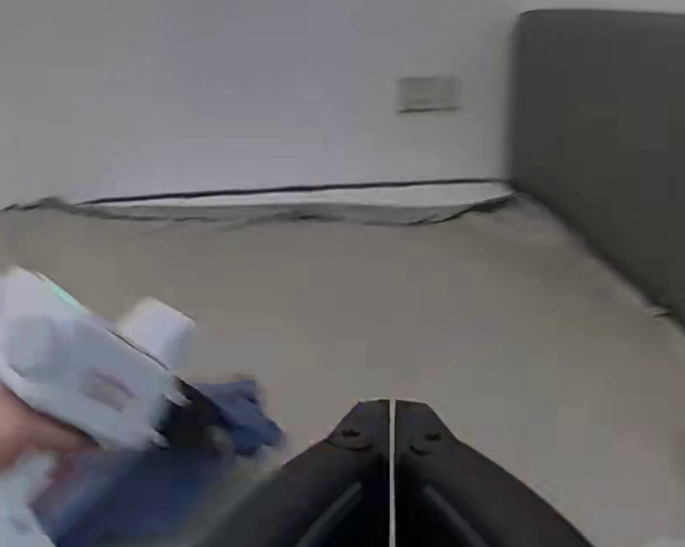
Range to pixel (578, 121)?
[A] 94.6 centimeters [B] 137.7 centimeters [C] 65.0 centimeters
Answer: [A]
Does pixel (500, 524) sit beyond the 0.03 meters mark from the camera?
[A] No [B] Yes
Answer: [B]
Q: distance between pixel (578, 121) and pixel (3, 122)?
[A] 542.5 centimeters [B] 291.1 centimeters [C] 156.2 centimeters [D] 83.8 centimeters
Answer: [C]
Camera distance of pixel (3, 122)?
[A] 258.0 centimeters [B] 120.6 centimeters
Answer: [B]
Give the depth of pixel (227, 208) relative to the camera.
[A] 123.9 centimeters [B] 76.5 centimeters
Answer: [A]
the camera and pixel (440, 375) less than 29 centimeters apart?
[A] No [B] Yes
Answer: [A]
